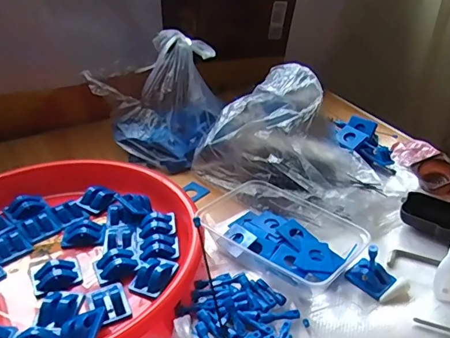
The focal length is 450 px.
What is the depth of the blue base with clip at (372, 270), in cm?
45.4
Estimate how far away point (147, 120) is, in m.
0.56
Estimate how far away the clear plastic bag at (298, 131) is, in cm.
57.5
